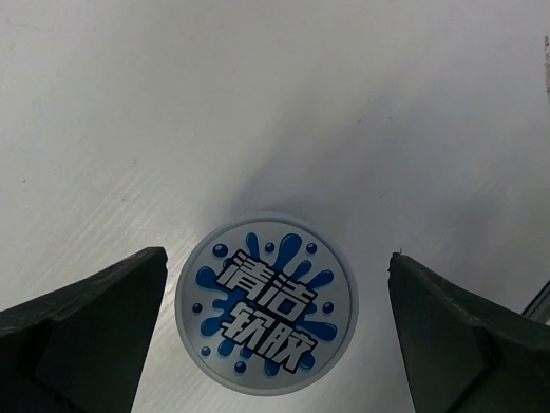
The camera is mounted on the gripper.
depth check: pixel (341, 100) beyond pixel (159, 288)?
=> Yes.
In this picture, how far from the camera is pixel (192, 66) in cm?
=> 21.2 centimeters.
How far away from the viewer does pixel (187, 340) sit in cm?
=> 14.0 centimeters.
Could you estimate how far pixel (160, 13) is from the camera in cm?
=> 21.3 centimeters.
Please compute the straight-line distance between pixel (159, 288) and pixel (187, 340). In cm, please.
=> 2.0 centimeters.
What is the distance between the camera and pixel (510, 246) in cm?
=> 21.0 centimeters.
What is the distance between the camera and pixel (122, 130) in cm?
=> 21.2 centimeters.
